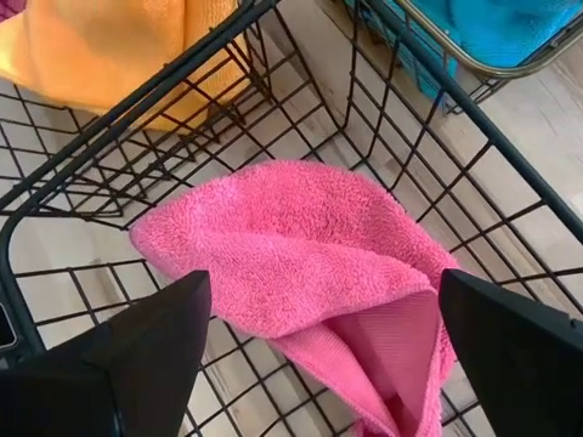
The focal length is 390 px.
<question>If I'm looking through this camera, how far away is the surface at (185, 114)? A rough figure will do.</question>
<answer>285mm</answer>
<question>Say how far the surface at (528, 262) is from the surface at (228, 227). A rough figure will do.</question>
<answer>192mm</answer>
<question>Is the gap between the camera and the surface at (528, 262) smaller than 330mm? True or false?</question>
<answer>True</answer>
<question>Which is closest to the camera between the surface at (375, 125) and the surface at (425, 408)?</question>
<answer>The surface at (425, 408)</answer>
<question>Is it the case that the surface at (476, 261) is closer to the camera than the surface at (570, 379)? True or false?</question>
<answer>False</answer>
<question>distance camera the surface at (228, 227)
A rough figure will do.</question>
<answer>237mm</answer>
